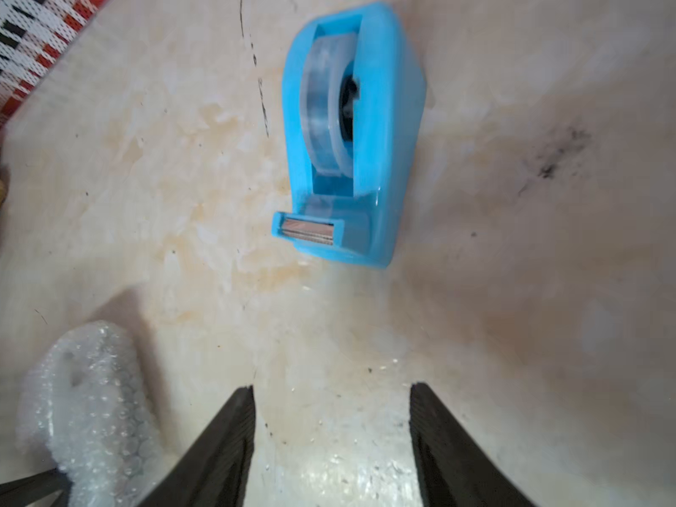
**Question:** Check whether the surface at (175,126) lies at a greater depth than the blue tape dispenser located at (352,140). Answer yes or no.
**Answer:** Yes.

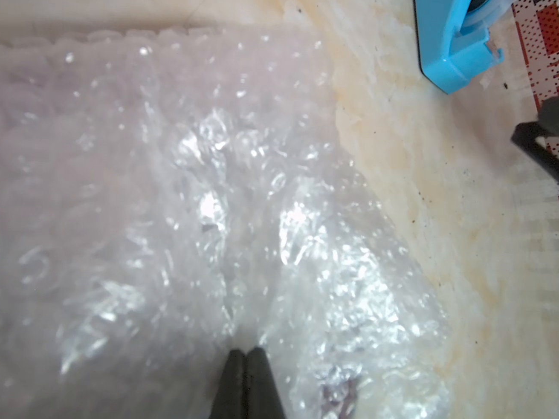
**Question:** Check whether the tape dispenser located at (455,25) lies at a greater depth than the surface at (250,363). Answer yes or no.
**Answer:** Yes.

